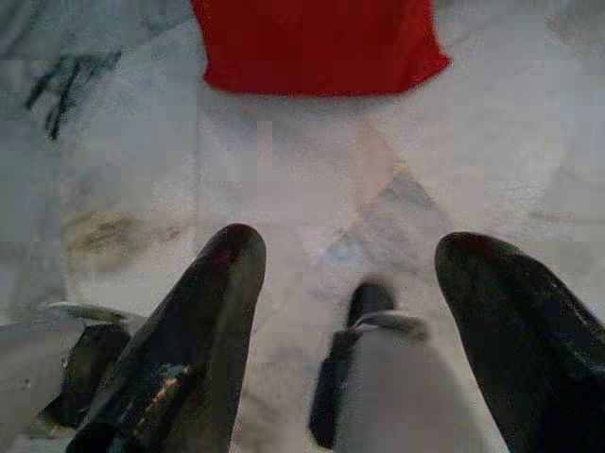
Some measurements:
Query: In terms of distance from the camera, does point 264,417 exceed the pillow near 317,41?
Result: yep
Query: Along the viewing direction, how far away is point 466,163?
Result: The depth is 22.9 inches.
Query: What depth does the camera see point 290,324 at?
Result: It's 24.2 inches away.
